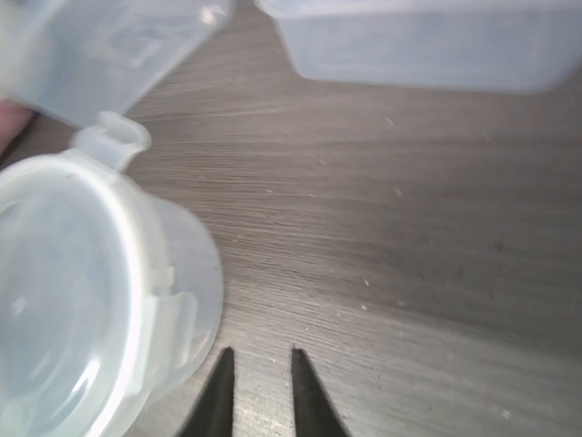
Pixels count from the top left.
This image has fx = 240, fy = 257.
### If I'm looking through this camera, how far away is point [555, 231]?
13.6 centimetres.

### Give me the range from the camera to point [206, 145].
21.8 centimetres.

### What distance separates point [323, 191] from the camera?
17.8 centimetres.

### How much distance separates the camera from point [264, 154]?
19.7 centimetres.

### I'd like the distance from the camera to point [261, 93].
20.7 centimetres.

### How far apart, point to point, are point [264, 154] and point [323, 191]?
5.7 centimetres.

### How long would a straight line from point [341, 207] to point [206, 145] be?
13.3 centimetres.

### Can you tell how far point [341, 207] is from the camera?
17.2 centimetres.

